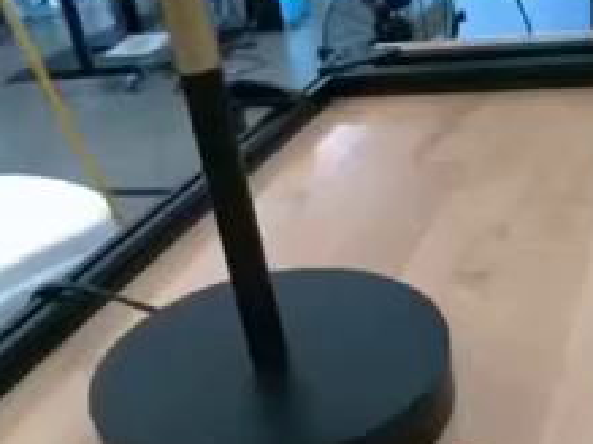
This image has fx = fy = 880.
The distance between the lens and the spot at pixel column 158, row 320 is 410 mm.
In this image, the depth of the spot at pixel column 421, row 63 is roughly 804 mm.
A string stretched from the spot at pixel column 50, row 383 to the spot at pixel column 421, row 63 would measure 492 mm.
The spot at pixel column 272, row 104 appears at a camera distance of 753 mm.
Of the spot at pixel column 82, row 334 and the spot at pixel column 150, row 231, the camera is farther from the spot at pixel column 150, row 231.
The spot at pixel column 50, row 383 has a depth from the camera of 430 mm.
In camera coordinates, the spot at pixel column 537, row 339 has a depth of 387 mm.
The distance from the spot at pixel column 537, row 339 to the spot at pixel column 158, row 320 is 174 mm.
